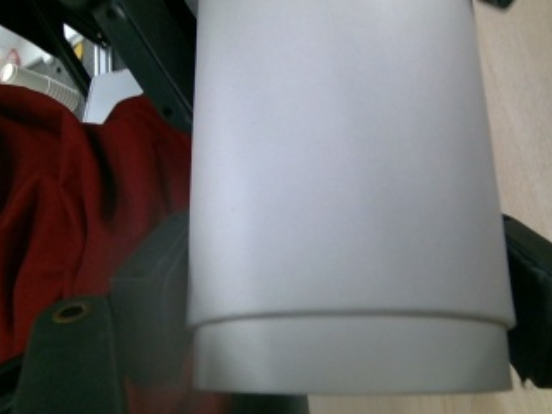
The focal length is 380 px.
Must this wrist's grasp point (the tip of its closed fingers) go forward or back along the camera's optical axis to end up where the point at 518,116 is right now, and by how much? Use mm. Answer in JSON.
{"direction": "forward", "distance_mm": 38}

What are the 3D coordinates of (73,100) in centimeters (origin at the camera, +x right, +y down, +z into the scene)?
(-75.5, -39.7, 144.8)

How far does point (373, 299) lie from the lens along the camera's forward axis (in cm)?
5.3

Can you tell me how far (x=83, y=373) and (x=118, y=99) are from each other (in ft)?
4.167

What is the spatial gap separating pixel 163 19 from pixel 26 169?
245 millimetres

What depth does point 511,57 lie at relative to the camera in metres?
0.155

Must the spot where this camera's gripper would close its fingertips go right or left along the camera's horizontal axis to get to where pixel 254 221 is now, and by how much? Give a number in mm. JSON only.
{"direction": "left", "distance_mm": 20}

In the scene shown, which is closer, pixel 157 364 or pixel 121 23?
pixel 157 364

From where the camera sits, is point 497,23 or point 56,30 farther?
point 56,30

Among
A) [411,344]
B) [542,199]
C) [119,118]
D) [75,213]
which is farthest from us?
[119,118]

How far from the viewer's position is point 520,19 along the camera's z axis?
156 mm

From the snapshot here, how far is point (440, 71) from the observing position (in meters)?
0.062

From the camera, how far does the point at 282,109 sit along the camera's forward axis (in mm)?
60

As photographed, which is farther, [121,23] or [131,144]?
[131,144]

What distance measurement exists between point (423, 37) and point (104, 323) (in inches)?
2.75

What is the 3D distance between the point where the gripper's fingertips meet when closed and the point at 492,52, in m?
0.119

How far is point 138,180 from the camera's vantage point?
10.40 inches

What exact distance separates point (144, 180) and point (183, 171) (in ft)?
0.117

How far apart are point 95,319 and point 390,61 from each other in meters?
0.063

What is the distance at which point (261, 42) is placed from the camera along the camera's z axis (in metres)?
0.064

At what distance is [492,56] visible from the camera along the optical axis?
15.9 cm

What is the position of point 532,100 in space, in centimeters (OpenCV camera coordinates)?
(10.6, -4.4, 14.8)

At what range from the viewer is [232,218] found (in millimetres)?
61

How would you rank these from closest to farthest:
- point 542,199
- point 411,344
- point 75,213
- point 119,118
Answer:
1. point 411,344
2. point 542,199
3. point 75,213
4. point 119,118

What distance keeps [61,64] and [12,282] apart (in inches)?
63.55

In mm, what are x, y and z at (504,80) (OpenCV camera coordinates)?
(99, -55, 154)

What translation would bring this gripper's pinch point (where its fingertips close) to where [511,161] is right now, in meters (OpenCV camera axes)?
(0.080, -0.025, 0.035)
